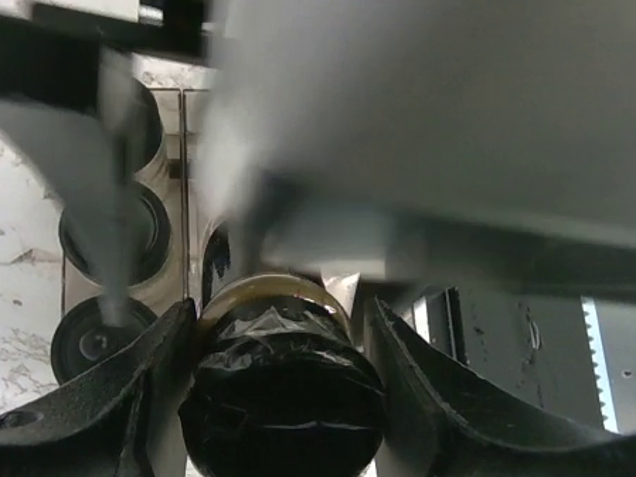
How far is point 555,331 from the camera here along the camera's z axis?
0.477 meters

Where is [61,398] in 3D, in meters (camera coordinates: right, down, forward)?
(-0.039, 0.024, 0.082)

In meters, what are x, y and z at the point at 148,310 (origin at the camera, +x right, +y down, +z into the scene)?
(-0.097, 0.041, 0.311)

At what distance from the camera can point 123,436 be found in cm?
7.7

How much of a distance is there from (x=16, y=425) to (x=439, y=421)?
2.23 inches

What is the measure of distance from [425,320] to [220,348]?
0.372m

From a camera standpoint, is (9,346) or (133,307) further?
(9,346)

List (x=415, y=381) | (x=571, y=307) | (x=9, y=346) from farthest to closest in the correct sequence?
(x=571, y=307), (x=9, y=346), (x=415, y=381)

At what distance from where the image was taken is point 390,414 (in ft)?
0.371

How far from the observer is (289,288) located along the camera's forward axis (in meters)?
0.130

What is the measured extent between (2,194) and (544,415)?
0.435 m

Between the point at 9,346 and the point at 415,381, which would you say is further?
the point at 9,346

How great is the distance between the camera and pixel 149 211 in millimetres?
320

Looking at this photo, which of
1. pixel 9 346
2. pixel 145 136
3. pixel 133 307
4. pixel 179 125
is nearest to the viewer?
pixel 133 307

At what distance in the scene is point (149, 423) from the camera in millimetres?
91

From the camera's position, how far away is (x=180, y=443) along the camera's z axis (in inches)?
4.57

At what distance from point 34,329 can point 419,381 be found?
37.4 cm

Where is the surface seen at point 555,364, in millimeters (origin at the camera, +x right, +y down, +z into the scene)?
(198, 105, 470)

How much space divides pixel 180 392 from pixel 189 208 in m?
0.334

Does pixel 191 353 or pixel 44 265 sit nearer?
pixel 191 353

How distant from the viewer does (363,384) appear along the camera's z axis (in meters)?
0.109

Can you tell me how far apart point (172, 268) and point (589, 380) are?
357 mm

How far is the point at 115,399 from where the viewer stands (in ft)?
0.266
